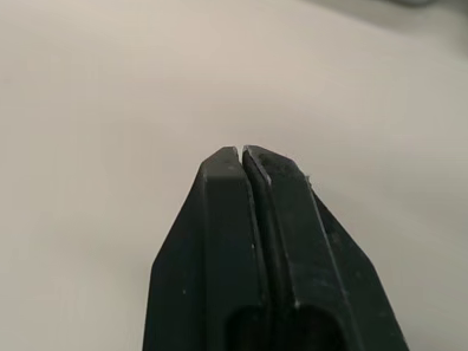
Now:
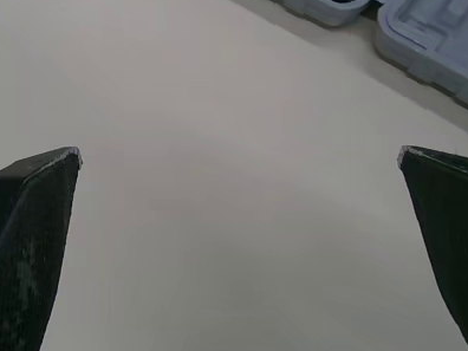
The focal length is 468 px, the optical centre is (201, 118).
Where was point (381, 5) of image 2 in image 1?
out of view
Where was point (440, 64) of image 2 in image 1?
out of view
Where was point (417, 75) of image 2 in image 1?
out of view
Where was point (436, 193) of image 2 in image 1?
on the gripper
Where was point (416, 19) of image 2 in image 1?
out of view
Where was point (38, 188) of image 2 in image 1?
on the gripper
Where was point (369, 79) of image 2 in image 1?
out of view
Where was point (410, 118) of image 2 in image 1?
out of view
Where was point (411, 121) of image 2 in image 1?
out of view
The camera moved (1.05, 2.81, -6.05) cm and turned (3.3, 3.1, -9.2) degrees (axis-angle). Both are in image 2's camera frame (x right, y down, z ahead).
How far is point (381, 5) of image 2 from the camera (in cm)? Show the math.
Match in image 1: out of view, so can't triangulate
Depth by eye: about 24.7 cm
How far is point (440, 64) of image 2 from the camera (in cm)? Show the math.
Match in image 1: out of view, so can't triangulate
Depth by eye: about 21.6 cm
